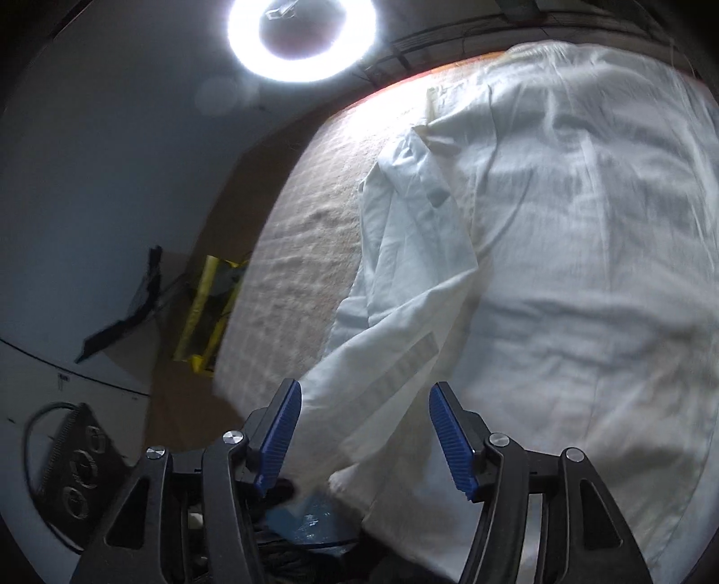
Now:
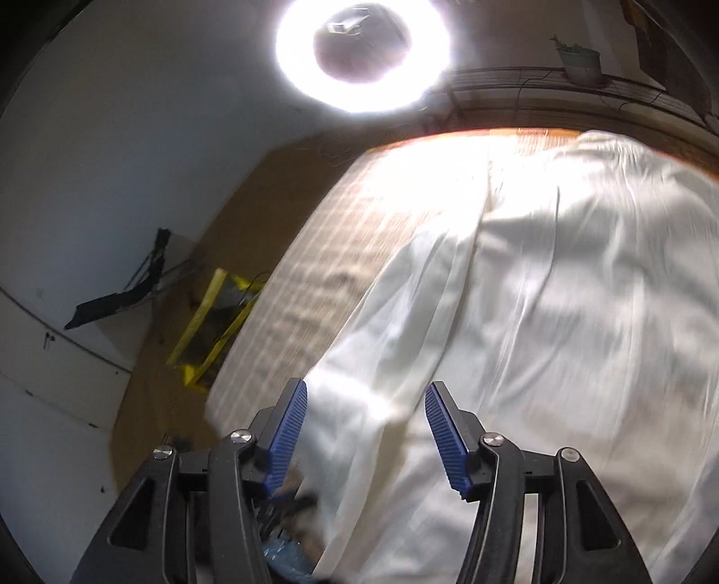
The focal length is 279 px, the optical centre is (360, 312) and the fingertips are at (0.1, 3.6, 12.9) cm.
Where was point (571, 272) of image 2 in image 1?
[516, 145]
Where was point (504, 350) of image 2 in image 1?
[468, 214]
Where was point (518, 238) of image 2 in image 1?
[461, 132]
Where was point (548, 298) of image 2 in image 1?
[498, 168]
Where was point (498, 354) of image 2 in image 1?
[462, 219]
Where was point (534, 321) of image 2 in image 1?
[488, 186]
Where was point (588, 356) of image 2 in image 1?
[552, 202]
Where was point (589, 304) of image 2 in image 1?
[539, 162]
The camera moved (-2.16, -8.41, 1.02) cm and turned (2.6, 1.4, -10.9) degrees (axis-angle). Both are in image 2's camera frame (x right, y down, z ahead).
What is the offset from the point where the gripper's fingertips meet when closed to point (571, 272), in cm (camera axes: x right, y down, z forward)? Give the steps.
Match in image 1: (516, 145)
Lens distortion: too large to triangulate
Depth by eye ≈ 19.6 cm
Right of the camera ≈ 19.1 cm
Down from the camera ≈ -3.6 cm
Offset = (right, down, depth) - fingertips = (19.1, -3.6, 19.6) - (0.1, 3.6, 12.9) = (19.0, -7.2, 6.7) cm
Between the fingers? no
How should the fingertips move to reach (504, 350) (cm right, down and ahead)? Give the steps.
Match in image 1: (468, 214)
Lens distortion: too large to triangulate
Depth by eye ≈ 20.5 cm
Right of the camera ≈ 11.8 cm
Down from the camera ≈ 3.2 cm
Offset = (right, down, depth) - fingertips = (11.8, 3.2, 20.5) - (0.1, 3.6, 12.9) = (11.7, -0.4, 7.6) cm
Between the fingers? no
